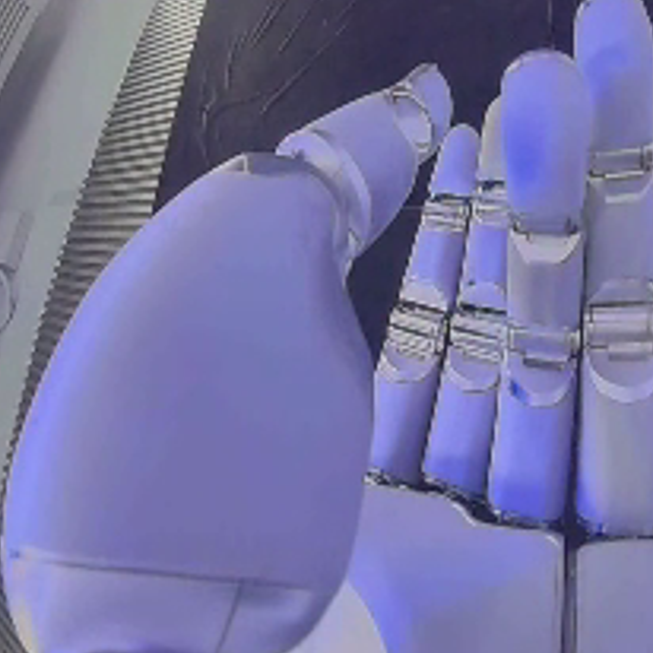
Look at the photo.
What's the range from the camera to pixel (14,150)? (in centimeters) 151.0 centimeters
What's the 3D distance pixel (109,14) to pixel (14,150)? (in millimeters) 719 millimeters
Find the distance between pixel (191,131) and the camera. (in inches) 44.0 inches
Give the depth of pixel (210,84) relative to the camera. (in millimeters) 1123 millimeters
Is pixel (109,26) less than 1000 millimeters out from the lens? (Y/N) N
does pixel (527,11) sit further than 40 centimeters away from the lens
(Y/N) Y
